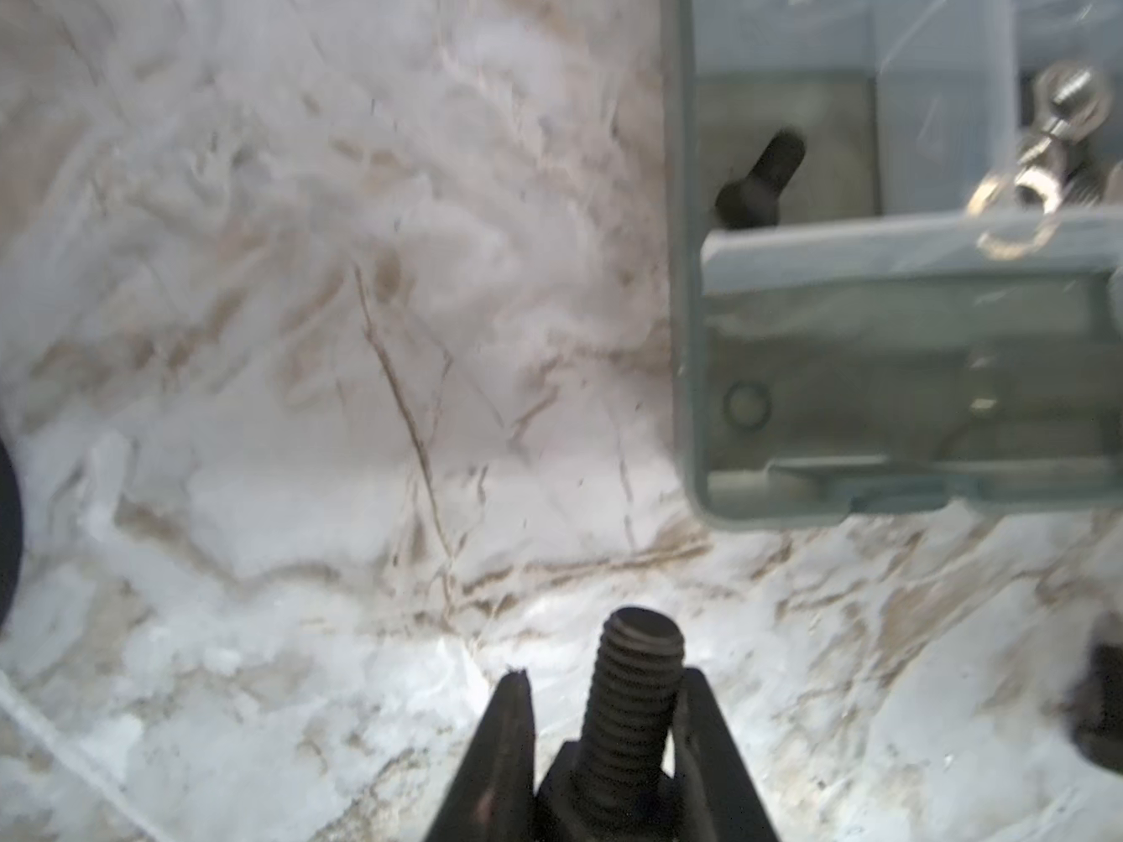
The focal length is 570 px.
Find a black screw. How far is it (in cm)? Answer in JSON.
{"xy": [628, 704], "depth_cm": 8.3}
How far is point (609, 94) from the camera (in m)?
0.186
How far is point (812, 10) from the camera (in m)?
0.158
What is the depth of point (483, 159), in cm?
18.2
